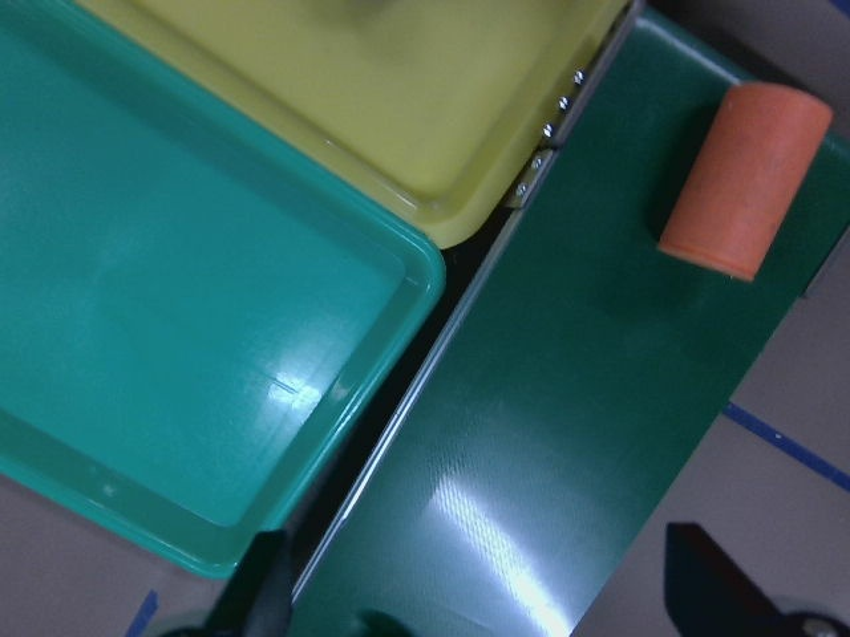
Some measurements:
Which way should the green tray at x=210, y=301 slide to reach the farther side edge of the photo, left or right?

Right

Which edge of the photo, left or right, is the orange cylinder at x=768, y=129 farther from?

Left

